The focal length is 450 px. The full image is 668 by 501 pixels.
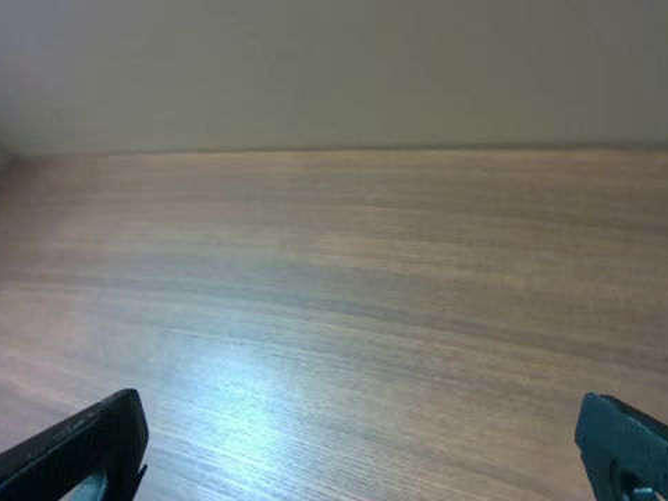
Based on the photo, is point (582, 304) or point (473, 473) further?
point (582, 304)

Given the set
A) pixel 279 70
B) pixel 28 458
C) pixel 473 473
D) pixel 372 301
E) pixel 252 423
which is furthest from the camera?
pixel 279 70

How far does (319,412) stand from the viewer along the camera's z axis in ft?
1.191

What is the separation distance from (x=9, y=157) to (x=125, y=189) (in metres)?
0.408

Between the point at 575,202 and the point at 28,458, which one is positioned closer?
the point at 28,458

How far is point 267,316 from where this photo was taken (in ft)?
1.463

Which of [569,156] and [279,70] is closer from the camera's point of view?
[569,156]

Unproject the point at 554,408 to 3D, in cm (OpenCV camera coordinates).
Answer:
(15.4, 11.0, 30.2)

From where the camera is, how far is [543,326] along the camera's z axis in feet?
1.122

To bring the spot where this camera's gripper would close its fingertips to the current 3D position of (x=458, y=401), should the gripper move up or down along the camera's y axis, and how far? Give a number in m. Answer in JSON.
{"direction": "down", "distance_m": 0.078}

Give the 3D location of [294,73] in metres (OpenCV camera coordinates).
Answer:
(-0.043, -0.198, 0.507)

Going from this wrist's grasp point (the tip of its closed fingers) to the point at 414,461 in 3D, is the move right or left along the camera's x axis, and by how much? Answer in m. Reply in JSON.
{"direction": "right", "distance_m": 0.049}

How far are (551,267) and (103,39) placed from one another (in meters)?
0.580

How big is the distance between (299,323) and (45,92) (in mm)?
586

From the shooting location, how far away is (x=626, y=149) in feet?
1.385

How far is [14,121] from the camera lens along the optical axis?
0.823 meters

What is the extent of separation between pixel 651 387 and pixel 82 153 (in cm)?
89.0

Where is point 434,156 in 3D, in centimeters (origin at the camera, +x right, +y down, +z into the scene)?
(11.7, -10.8, 51.1)

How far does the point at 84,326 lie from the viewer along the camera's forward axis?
0.528m

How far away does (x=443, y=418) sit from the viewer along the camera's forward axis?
325mm

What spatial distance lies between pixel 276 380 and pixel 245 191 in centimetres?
27.8

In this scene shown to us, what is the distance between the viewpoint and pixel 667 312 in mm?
315

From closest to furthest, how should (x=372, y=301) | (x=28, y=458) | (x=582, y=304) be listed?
(x=28, y=458) < (x=582, y=304) < (x=372, y=301)

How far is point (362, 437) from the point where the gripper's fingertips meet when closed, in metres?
0.266

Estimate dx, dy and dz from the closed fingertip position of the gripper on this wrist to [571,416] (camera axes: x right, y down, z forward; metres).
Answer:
(0.155, 0.080, 0.201)

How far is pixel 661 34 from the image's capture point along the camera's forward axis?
0.335 meters

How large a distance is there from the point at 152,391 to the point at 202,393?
56 mm
